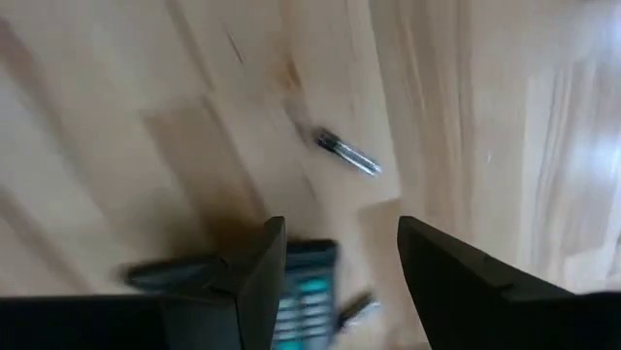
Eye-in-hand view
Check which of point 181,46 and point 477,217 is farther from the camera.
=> point 477,217
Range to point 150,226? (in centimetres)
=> 19.6
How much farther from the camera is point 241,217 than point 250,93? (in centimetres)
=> 3.3
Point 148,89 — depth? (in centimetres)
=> 16.1
